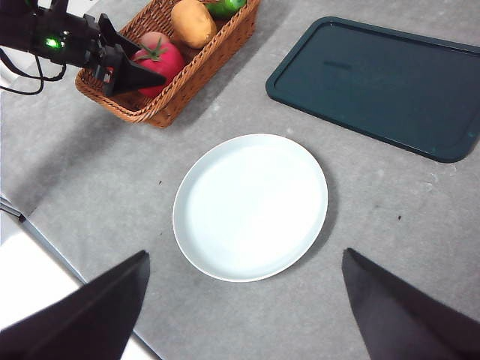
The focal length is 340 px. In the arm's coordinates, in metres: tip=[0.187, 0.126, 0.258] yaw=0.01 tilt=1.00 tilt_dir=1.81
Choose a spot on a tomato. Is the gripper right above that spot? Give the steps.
Tomato: at (162, 53)
Going straight down, the gripper lands at: (329, 348)
Offset right in the picture ≈ -0.172 m
Offset up in the picture ≈ 0.371 m
Picture right, in the arm's axes = (cos(yaw), sin(yaw)) = (cos(0.01), sin(0.01)) = (1.000, 0.010)
Picture up, in the arm's axes = (-sin(yaw), cos(yaw)) = (-0.010, 1.000)
Move = offset right × picture right + offset up × picture up = -0.172 × (1.000, 0.010) + 0.371 × (-0.010, 1.000) = (-0.176, 0.369) m
Goal = tip + move = (0.187, 0.126) + (-0.176, 0.369) = (0.011, 0.495) m
Length of the move = √((-0.176)² + 0.369²) = 0.409 m
Lined up (within 0.02 m)? 0.409 ≥ 0.02, so no
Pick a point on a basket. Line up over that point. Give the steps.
Basket: at (180, 90)
Going straight down, the gripper lands at: (329, 348)
Offset right in the picture ≈ -0.155 m
Offset up in the picture ≈ 0.323 m
Picture right, in the arm's axes = (cos(yaw), sin(yaw)) = (cos(0.01), sin(0.01)) = (1.000, 0.010)
Picture up, in the arm's axes = (-sin(yaw), cos(yaw)) = (-0.010, 1.000)
Move = offset right × picture right + offset up × picture up = -0.155 × (1.000, 0.010) + 0.323 × (-0.010, 1.000) = (-0.158, 0.321) m
Goal = tip + move = (0.187, 0.126) + (-0.158, 0.321) = (0.029, 0.447) m
Length of the move = √((-0.158)² + 0.321²) = 0.358 m
Lined up to begin with (within 0.02 m)? 0.358 ≥ 0.02, so no
